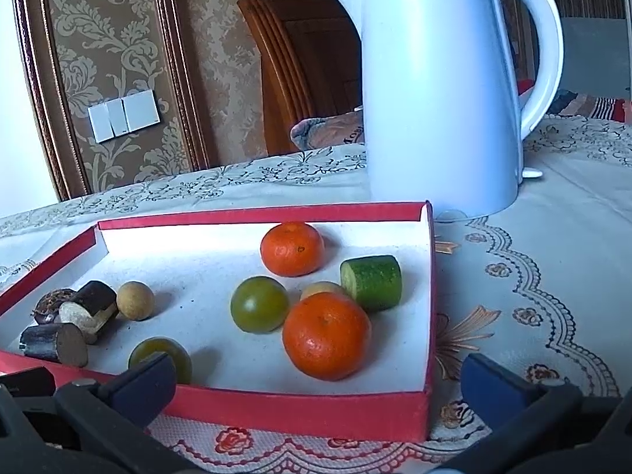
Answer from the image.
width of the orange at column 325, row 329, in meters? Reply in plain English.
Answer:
A grasp on the orange at column 325, row 329 requires a jaw opening of about 0.042 m.
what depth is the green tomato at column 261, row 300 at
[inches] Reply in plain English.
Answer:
The estimated depth of the green tomato at column 261, row 300 from the camera is 9.5 in.
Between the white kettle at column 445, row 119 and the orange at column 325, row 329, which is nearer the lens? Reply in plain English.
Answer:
Weighing the orange at column 325, row 329 against the white kettle at column 445, row 119 for camera distance, the nearer is the orange.
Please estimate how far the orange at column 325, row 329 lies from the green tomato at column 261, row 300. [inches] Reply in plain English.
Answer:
From the orange at column 325, row 329 to the green tomato at column 261, row 300 it is 2.2 in.
